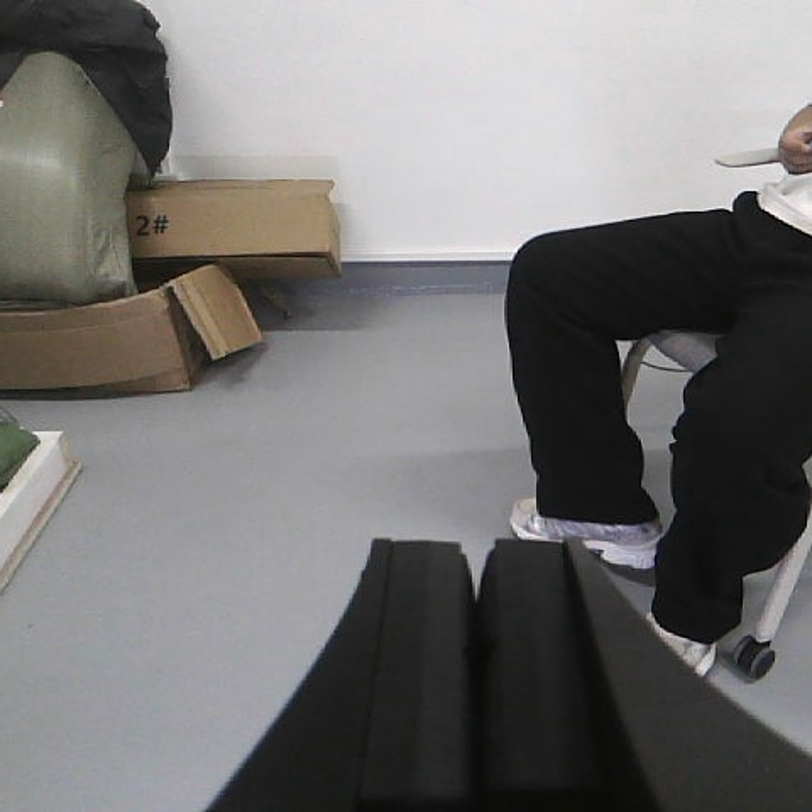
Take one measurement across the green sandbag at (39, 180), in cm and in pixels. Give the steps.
Real size ≈ 56.9 cm
Edges: (39, 53), (39, 307)
Apparent size = 307 - 53 = 254 px
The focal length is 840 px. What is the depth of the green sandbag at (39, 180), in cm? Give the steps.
Depth = focal length · real size / apparent size = 840 · 56.9 / 254 = 188.2 cm
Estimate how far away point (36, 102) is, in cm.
181.7
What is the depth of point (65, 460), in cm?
166.1
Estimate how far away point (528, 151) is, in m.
2.238
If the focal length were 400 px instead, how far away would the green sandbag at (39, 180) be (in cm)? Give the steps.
Depth = focal length · real size / apparent size = 400 · 56.9 / 254 = 89.6 cm
